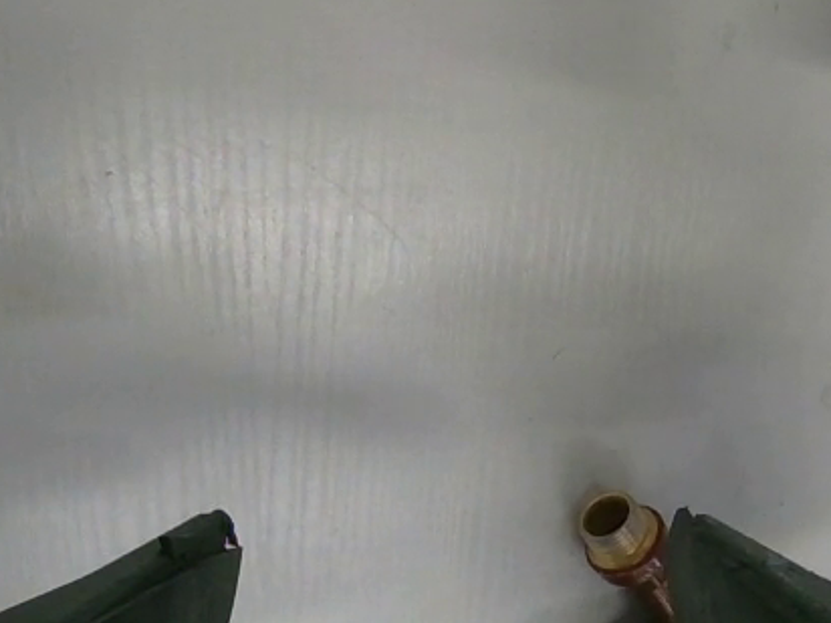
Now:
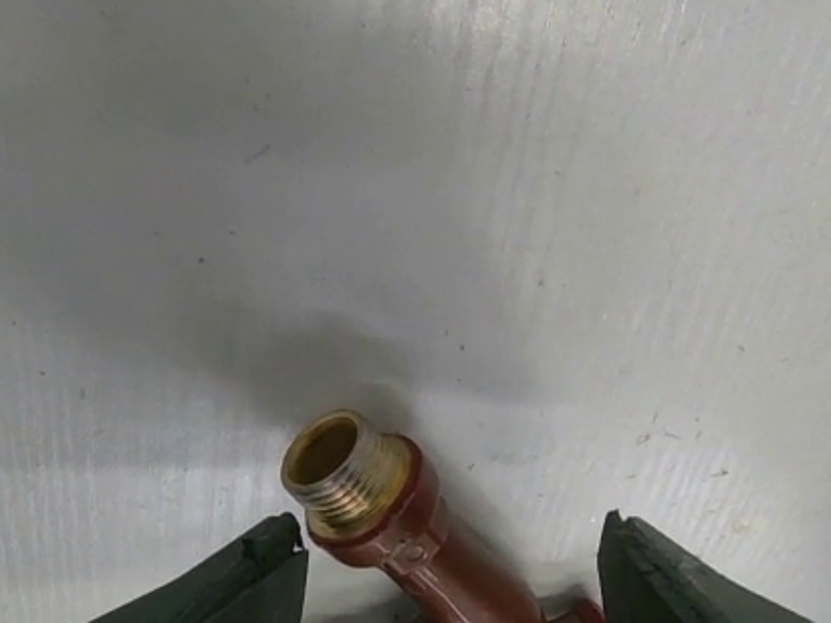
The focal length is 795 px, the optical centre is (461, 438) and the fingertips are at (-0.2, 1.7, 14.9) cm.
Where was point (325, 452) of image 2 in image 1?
[604, 516]
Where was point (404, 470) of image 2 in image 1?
[654, 525]
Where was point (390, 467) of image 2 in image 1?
[646, 524]
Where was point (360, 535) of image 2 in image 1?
[632, 565]
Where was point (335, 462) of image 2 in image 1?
[617, 522]
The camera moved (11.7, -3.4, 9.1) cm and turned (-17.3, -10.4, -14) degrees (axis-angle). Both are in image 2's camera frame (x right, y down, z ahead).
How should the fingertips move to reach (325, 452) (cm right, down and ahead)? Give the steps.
Same point in image 1: (604, 516)
Lens distortion: small
Without the rotation = (604, 516) rotated by (17.3, 10.4, 14) degrees = (767, 326)
Shift in x = 767 - 325 = 442 px
Pixels from centre = 767 - 461 = 306 px
Depth = (focal length * move right - pixels from centre * move ahead) / shift = (795 * 11.7 - 306 * 9.1) / 442 = (9301.5 - 2784.6) / 442 = 6516.9 / 442 = 14.7 cm
Right of the camera = (x - centre x) * depth / focal length = (325 - 461) * 14.7 / 795 = -2.5 cm
Down from the camera = (y - centre y) * depth / focal length = (452 - 438) * 14.7 / 795 = 0.3 cm
Offset = (right, down, depth) - fingertips = (-2.5, 0.3, 14.7) - (-0.2, 1.7, 14.9) = (-2.3, -1.4, -0.2) cm
Between the fingers? maybe
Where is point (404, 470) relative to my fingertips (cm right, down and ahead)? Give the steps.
Same point in image 1: (654, 525)
Lens distortion: small
Without the rotation = (654, 525) rotated by (17.3, 10.4, 14) degrees = (817, 349)
Shift in x = 817 - 404 = 413 px
Pixels from centre = 817 - 461 = 356 px
Depth = (focal length * move right - pixels from centre * move ahead) / shift = (795 * 11.7 - 356 * 9.1) / 413 = (9301.5 - 3239.6) / 413 = 6061.9 / 413 = 14.7 cm
Right of the camera = (x - centre x) * depth / focal length = (404 - 461) * 14.7 / 795 = -1.1 cm
Down from the camera = (y - centre y) * depth / focal length = (470 - 438) * 14.7 / 795 = 0.6 cm
Offset = (right, down, depth) - fingertips = (-1.1, 0.6, 14.7) - (-0.2, 1.7, 14.9) = (-0.9, -1.1, -0.2) cm
Between the fingers? maybe
